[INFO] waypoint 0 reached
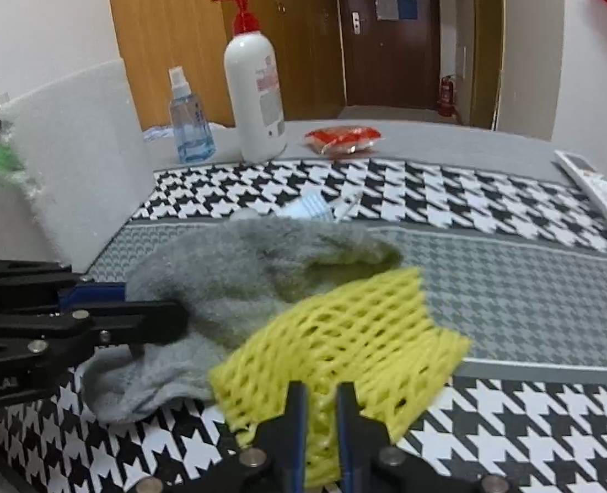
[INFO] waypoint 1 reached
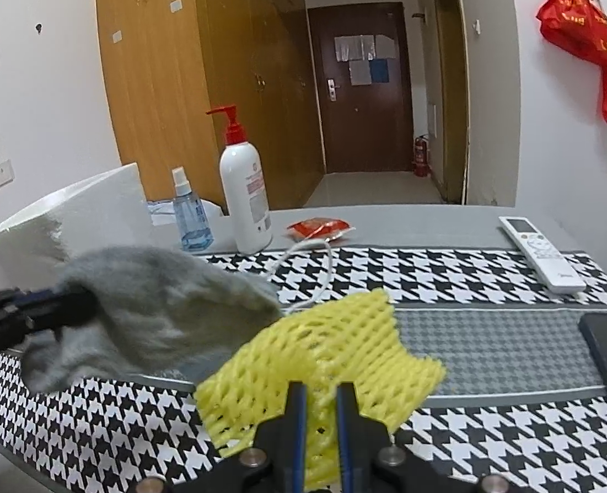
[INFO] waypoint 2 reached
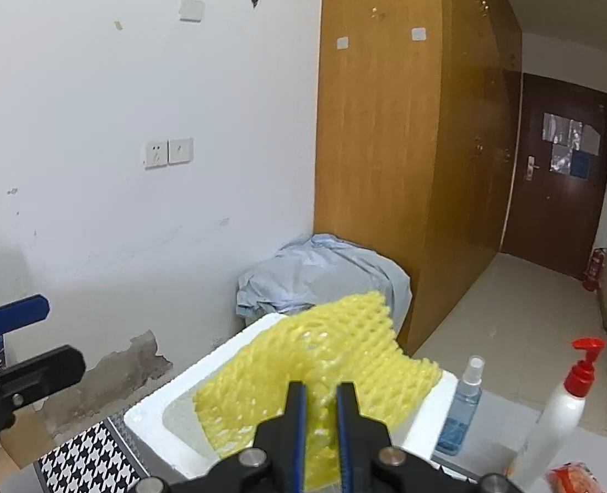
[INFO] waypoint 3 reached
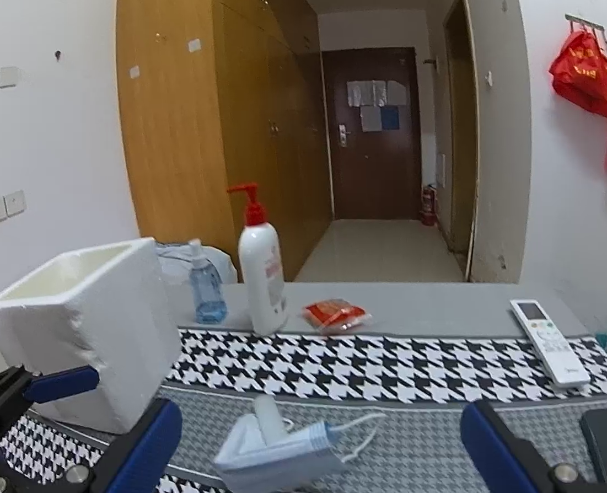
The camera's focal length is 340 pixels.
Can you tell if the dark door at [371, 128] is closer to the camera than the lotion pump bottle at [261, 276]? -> Nope.
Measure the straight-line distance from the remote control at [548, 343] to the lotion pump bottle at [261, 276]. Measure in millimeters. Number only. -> 370
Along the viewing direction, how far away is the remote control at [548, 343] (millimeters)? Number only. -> 318
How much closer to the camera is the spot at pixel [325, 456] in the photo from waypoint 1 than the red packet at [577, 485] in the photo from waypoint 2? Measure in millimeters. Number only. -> 102
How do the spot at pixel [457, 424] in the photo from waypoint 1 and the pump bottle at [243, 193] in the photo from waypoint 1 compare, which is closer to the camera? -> spot at pixel [457, 424] in the photo from waypoint 1
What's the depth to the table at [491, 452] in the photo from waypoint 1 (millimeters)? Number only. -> 155
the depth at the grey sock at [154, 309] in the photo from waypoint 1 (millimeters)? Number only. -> 163
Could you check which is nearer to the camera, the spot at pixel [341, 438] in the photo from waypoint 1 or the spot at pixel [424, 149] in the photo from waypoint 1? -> spot at pixel [341, 438] in the photo from waypoint 1
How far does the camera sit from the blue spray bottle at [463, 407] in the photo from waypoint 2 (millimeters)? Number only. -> 298
